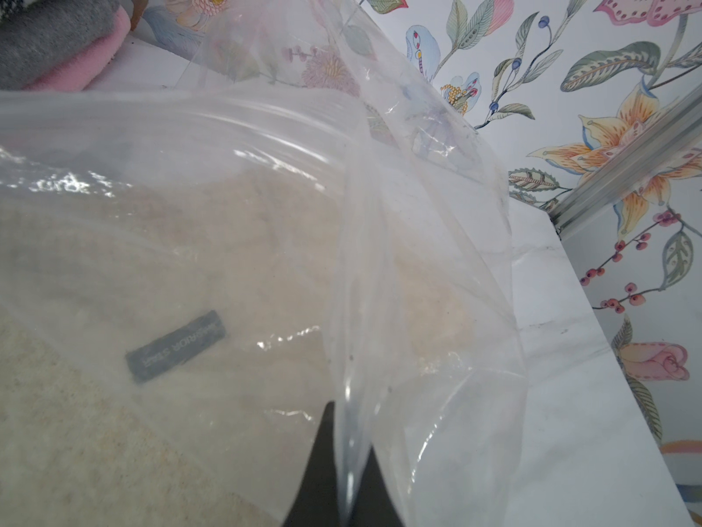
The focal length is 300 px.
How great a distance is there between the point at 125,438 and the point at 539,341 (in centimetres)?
36.7

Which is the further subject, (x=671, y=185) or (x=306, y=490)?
(x=671, y=185)

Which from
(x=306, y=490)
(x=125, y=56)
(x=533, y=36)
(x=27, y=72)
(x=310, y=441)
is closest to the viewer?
(x=306, y=490)

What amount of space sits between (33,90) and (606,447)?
0.595 meters

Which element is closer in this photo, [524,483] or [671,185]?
[524,483]

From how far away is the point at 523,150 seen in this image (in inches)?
19.43

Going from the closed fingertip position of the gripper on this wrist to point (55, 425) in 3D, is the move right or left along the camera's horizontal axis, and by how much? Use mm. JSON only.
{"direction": "left", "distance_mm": 137}

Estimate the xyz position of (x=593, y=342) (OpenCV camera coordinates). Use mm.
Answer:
(290, 87, 366)

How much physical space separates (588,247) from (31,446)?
675mm

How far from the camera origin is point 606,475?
270 mm

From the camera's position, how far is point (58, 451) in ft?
0.439

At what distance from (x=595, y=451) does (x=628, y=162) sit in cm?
41.2

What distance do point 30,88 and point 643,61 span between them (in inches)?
27.06

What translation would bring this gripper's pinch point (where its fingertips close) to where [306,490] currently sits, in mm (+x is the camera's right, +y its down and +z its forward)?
(-7, -3, -33)

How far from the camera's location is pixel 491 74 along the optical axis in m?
0.421

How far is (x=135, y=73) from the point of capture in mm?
325

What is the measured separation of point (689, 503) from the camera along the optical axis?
33.1 cm

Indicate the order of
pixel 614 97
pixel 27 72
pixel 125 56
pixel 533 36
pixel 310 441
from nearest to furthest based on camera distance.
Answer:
pixel 310 441 < pixel 27 72 < pixel 125 56 < pixel 533 36 < pixel 614 97

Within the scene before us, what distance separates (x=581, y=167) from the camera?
1.643 feet

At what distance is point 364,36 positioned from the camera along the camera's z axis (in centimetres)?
39.7

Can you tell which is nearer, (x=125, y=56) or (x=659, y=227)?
(x=125, y=56)

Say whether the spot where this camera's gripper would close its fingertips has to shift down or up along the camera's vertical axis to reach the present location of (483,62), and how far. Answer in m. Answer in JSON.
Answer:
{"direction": "up", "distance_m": 0.310}

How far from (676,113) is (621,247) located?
0.181 metres

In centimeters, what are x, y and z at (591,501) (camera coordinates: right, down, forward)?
(19.3, 17.8, 25.1)

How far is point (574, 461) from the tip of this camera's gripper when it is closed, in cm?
27.9

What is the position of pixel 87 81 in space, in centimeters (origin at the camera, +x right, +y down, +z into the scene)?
(-27.0, -17.4, 28.5)

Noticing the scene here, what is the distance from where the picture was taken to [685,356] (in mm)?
370
